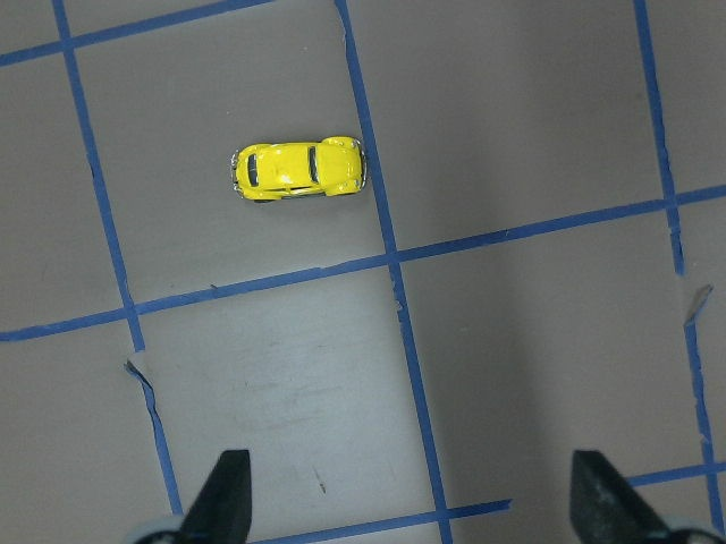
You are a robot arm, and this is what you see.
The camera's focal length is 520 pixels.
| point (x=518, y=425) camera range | 47 cm. |
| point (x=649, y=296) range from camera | 45 cm. |
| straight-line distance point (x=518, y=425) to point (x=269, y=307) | 25 cm. |
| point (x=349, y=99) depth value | 45 cm. |
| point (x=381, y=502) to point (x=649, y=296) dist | 30 cm. |
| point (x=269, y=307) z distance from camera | 47 cm. |
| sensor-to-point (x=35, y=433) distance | 49 cm. |
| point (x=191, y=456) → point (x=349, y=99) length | 35 cm. |
